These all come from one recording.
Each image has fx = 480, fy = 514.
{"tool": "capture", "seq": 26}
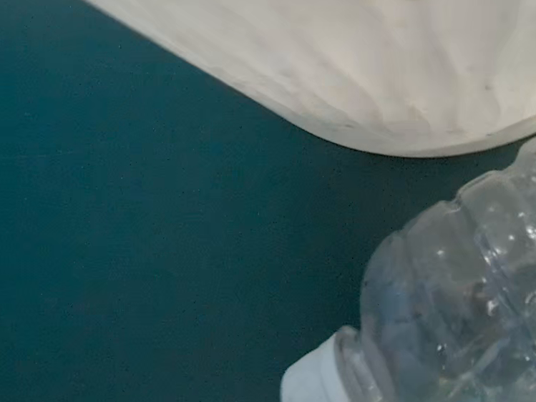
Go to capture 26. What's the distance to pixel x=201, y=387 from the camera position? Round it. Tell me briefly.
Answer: Pixel x=201, y=387 sits about 8 inches away.
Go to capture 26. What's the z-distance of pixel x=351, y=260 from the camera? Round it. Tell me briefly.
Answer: 7 inches.
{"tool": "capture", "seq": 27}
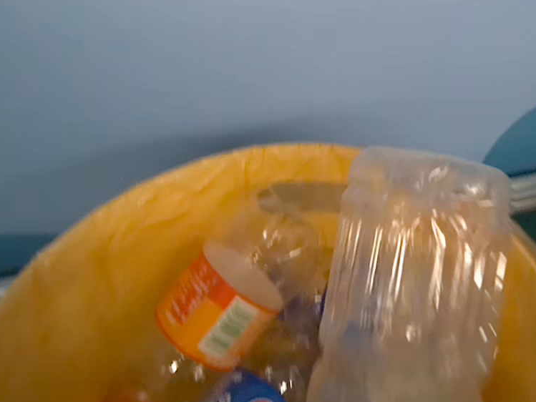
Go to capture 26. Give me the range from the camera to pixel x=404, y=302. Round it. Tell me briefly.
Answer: About 5 inches from the camera.
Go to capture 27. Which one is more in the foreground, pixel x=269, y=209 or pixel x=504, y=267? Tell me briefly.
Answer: Pixel x=504, y=267 sits closer.
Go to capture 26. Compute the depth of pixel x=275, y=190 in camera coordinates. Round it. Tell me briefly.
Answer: Estimated at 8 inches.
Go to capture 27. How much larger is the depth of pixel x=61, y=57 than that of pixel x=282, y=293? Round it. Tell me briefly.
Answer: Around 3 inches deeper.
